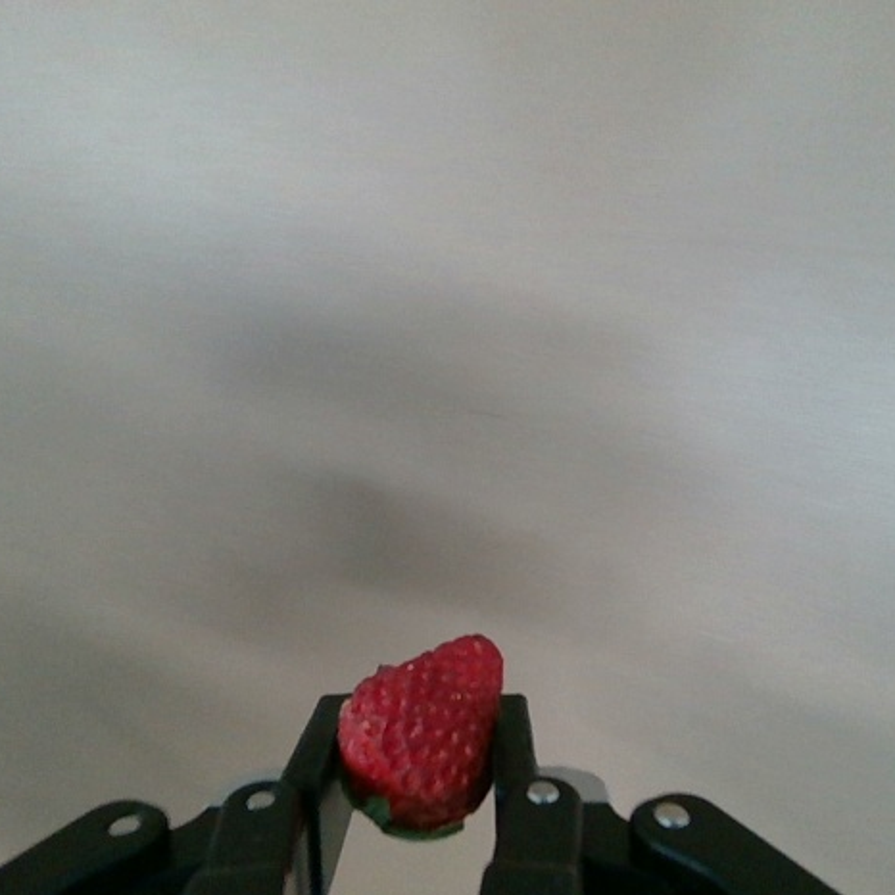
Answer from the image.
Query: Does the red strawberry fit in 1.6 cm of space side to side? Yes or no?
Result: No
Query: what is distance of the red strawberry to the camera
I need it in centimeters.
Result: Approx. 13.7 cm
